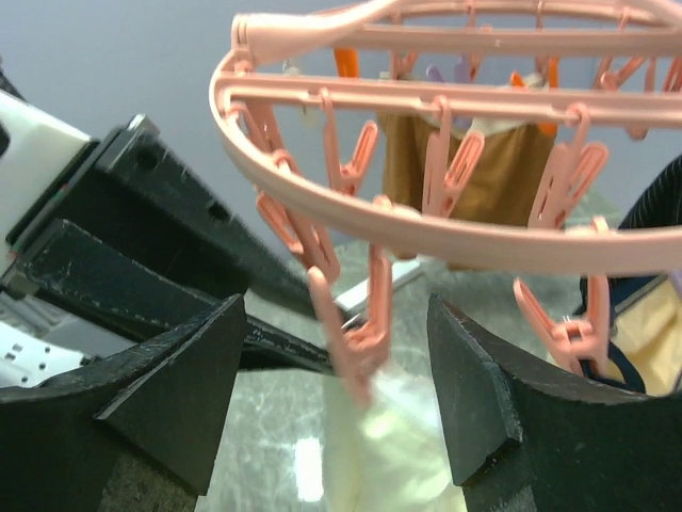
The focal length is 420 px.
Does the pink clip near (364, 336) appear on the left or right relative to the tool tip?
Right
